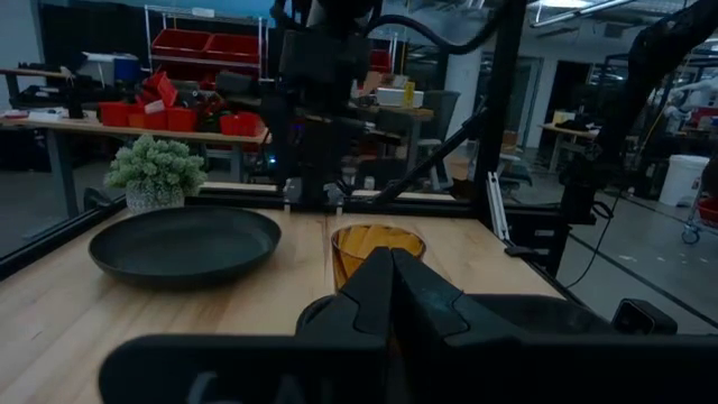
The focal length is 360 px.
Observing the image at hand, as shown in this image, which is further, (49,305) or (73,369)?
(49,305)

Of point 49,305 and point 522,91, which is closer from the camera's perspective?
point 49,305

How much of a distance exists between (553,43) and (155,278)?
19.015 feet

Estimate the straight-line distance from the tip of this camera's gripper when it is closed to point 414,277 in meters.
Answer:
0.026

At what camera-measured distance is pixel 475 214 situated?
2.606 ft

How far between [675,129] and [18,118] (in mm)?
6940

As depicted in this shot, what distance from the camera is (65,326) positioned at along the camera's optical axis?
0.364m

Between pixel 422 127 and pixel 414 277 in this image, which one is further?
pixel 422 127

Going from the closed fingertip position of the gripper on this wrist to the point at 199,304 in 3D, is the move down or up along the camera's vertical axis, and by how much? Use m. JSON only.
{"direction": "down", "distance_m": 0.096}

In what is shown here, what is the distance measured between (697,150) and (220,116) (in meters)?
5.717

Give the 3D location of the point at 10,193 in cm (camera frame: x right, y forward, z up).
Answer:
(-299.7, 307.1, 10.0)

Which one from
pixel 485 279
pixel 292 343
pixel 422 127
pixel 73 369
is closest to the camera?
pixel 292 343

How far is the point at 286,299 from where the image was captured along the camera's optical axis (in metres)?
0.446

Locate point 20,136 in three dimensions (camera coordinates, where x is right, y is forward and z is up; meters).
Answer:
(-3.314, 3.495, 0.670)

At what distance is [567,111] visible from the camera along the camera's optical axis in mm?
5010

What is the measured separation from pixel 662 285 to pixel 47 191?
493.1 cm

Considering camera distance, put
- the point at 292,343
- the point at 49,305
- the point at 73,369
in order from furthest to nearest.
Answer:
1. the point at 49,305
2. the point at 73,369
3. the point at 292,343

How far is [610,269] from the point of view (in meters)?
2.667

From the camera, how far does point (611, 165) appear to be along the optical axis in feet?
2.381

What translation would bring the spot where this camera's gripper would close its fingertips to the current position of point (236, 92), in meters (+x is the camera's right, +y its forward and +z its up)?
(-0.126, 0.223, 0.123)

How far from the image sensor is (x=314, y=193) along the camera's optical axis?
30.23 inches

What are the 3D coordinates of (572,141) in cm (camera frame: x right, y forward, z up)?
(287.1, 490.7, 86.2)

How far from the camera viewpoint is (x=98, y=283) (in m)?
0.443

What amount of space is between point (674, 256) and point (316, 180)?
3532mm

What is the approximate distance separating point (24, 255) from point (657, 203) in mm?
6008

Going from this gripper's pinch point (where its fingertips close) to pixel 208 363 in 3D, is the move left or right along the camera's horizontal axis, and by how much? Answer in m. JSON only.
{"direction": "left", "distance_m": 0.025}

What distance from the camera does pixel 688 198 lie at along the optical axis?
13.827 feet
